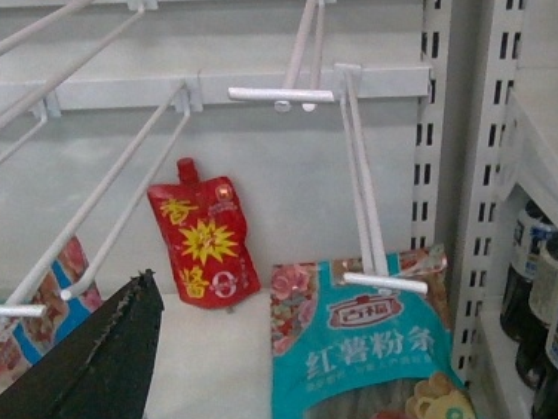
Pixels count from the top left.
(1) What width must the gripper clear to close on the red pouch at (x=201, y=217)?
1: 190 mm
2: 88 mm
Solution: 2: 88 mm
